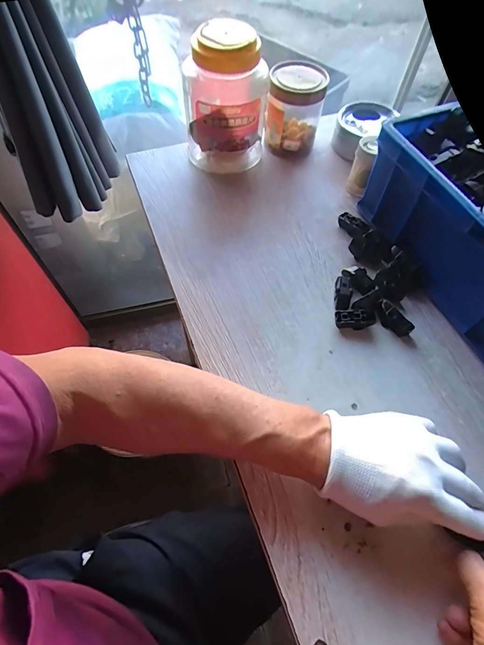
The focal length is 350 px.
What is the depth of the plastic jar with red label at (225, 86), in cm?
50.0
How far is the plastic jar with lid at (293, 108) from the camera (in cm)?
55.3
